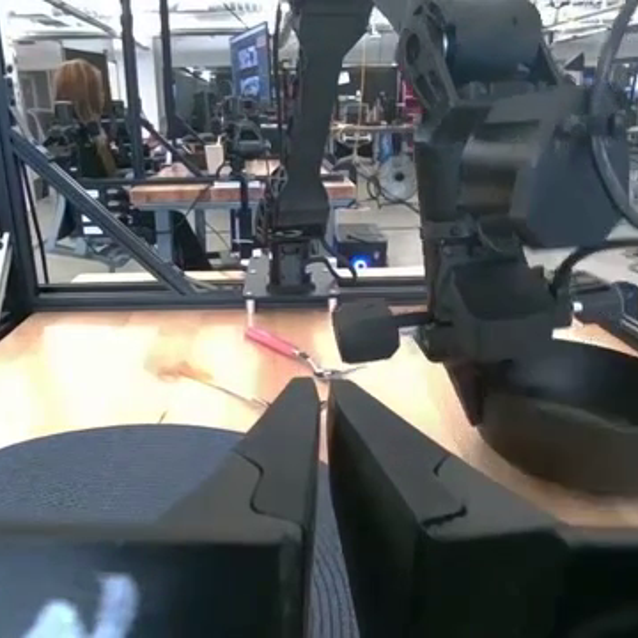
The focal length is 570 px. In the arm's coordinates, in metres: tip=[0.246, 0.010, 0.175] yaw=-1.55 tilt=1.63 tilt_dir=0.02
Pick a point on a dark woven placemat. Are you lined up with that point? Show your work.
Dark woven placemat: pixel (107, 475)
Where the gripper would land if it went straight down: below the picture
Offset right in the picture ~ -0.138 m
Offset up in the picture ~ 0.278 m
Picture right, in the arm's axes = (cos(yaw), sin(yaw)) = (cos(-1.55), sin(-1.55)) = (0.021, -1.000)
Picture up, in the arm's axes = (-sin(yaw), cos(yaw)) = (1.000, 0.021)
Move = offset right * picture right + offset up * picture up = -0.138 * (0.021, -1.000) + 0.278 * (1.000, 0.021) = (0.275, 0.144) m
Target = tip + move = (0.246, 0.010) + (0.275, 0.144) = (0.521, 0.154) m
Distance to move = sqrt(0.275**2 + 0.144**2) = 0.310 m
Lined up (within 0.02 m)? 0.310 >= 0.02, so no
